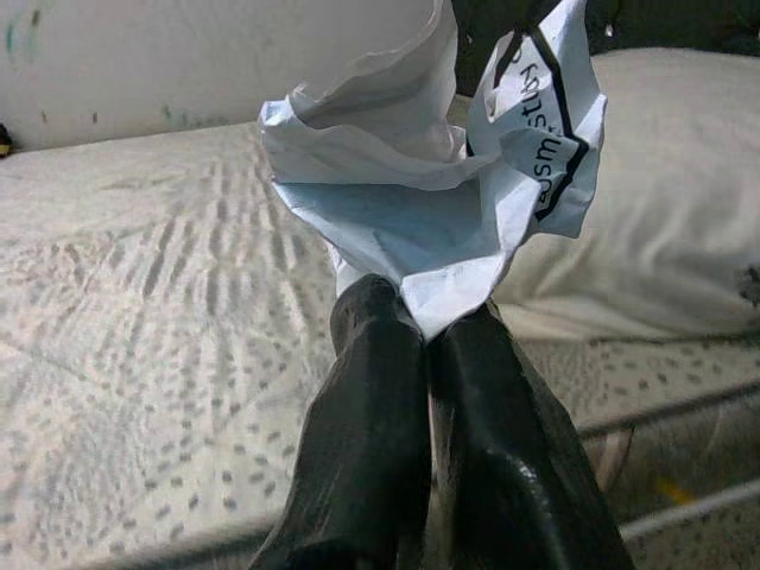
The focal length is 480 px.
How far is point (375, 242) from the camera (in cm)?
9.7
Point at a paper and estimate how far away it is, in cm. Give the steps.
Location: (373, 169)
Edges: (324, 235), (592, 72)
Size in the image = √((592 - 324)² + (235 - 72)²) = 314 px
Actual size ≈ 6.1 cm
Depth = focal length · actual size / size in the image = 480 · 6.1 / 314 = 9.3 cm
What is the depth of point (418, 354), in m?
0.067
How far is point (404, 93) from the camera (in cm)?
10.4
